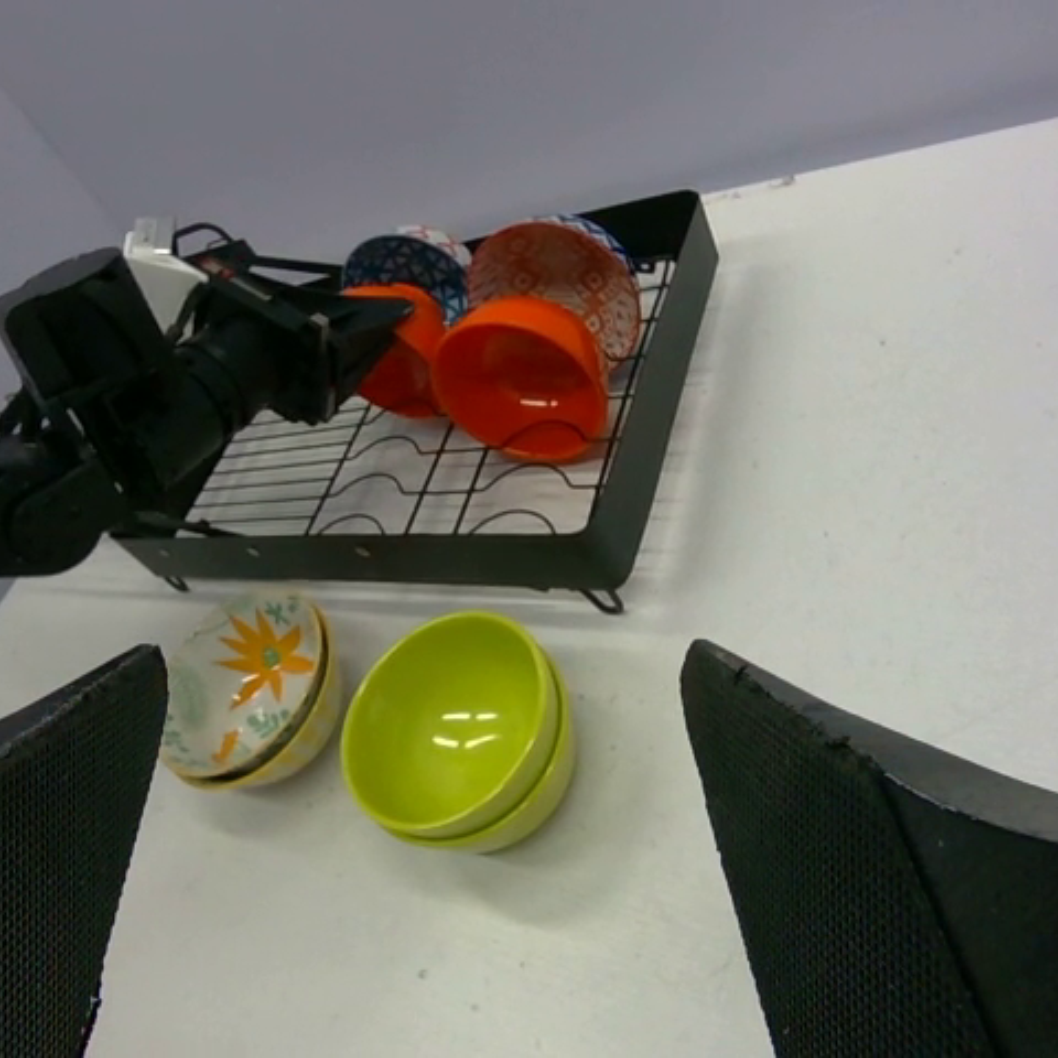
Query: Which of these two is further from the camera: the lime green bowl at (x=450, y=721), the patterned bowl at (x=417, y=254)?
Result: The patterned bowl
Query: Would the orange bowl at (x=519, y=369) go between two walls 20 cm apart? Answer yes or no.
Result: Yes
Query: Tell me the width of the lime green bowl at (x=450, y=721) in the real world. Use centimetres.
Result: 11.0 cm
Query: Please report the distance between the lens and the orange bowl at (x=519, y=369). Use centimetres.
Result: 53.7 cm
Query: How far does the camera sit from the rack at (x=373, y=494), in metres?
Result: 0.633 m
